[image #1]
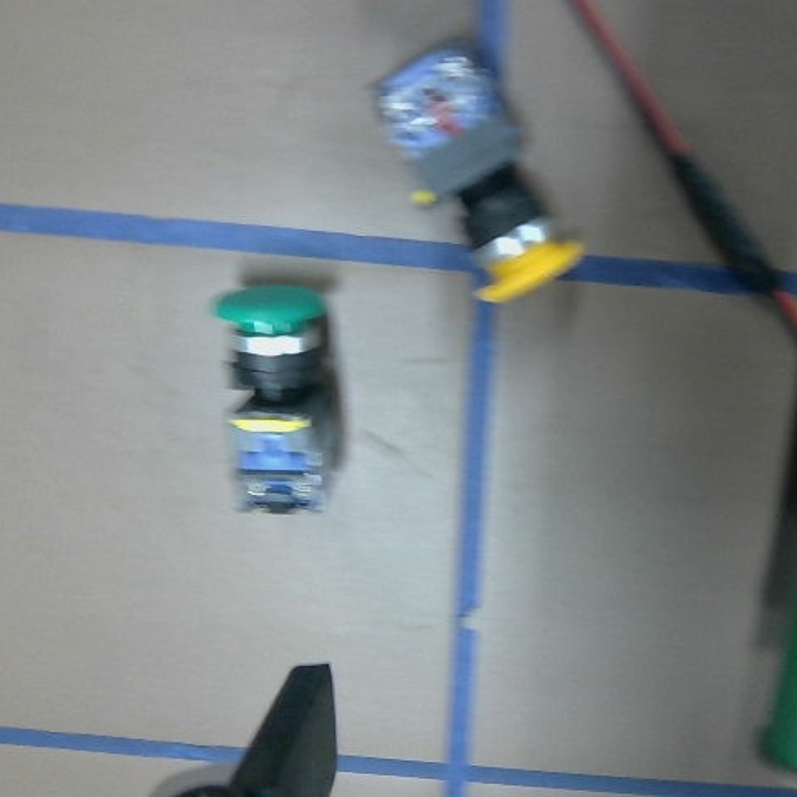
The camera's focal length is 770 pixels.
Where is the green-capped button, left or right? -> left
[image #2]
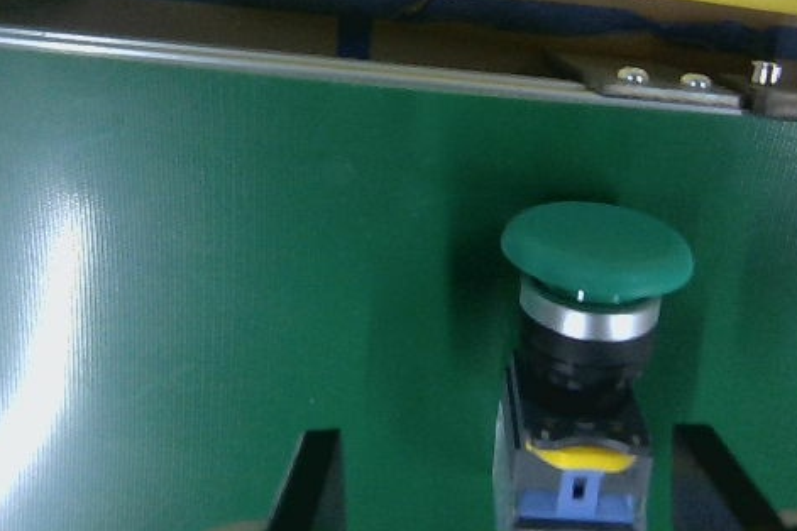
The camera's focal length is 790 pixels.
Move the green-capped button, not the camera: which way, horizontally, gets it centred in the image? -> left
